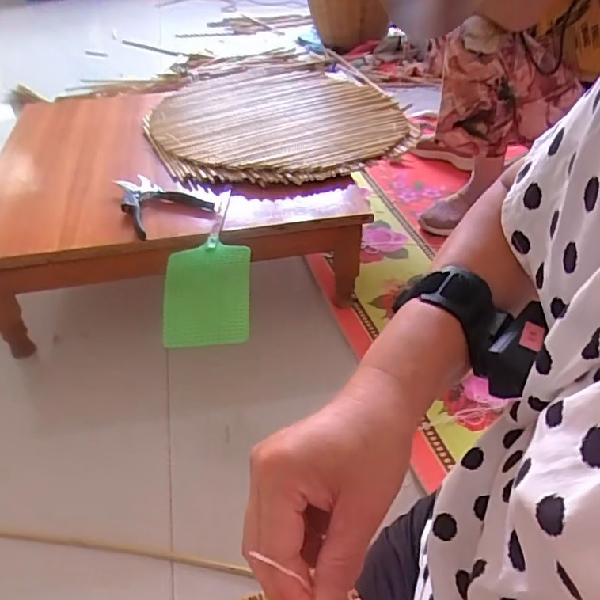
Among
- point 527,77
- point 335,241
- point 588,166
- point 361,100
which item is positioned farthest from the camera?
point 361,100

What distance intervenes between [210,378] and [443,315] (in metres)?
0.830

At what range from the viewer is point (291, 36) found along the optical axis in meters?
2.170

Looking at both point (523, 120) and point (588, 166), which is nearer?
point (588, 166)

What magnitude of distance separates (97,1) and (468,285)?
2.526 metres

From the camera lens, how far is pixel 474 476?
0.337 m

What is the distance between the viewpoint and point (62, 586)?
68.0 cm

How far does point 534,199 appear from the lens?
329 mm

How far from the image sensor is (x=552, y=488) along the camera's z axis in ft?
0.724

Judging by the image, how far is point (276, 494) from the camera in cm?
25.7

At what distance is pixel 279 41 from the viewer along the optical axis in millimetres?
2203

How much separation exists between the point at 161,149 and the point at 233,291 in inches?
16.57

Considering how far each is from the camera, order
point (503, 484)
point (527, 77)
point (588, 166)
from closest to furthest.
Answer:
point (588, 166)
point (503, 484)
point (527, 77)

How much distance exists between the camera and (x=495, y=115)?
1.061 meters

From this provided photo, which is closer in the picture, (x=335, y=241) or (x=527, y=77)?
(x=335, y=241)

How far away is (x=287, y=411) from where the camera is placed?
113.2 cm

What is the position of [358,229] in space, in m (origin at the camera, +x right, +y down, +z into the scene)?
(0.104, -0.125, 0.942)

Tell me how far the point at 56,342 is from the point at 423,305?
0.865 metres

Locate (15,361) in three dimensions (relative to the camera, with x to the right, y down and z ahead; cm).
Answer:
(-52.1, 11.2, 96.9)

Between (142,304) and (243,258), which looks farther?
(142,304)

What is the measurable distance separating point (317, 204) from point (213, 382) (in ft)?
1.450

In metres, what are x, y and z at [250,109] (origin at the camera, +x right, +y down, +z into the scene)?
(-0.108, -0.416, 1.155)

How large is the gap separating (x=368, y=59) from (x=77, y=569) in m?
1.842
